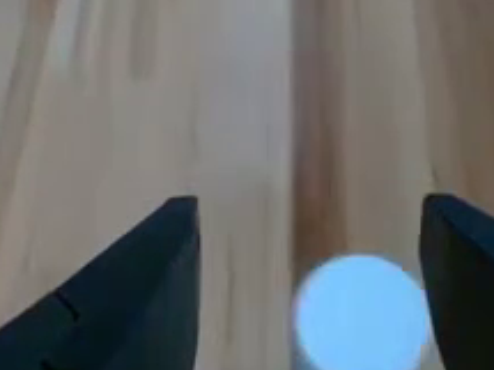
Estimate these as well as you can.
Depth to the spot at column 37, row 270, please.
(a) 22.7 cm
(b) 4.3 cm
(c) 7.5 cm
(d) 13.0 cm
(a)
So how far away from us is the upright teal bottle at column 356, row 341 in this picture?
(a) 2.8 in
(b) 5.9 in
(b)
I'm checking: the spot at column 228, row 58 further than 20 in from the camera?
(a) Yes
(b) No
(b)
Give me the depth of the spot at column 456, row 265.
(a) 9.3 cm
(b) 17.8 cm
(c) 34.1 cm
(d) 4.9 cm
(a)
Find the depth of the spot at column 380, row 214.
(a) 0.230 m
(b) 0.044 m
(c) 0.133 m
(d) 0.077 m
(a)
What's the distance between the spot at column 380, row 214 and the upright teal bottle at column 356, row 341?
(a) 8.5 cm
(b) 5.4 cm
(a)
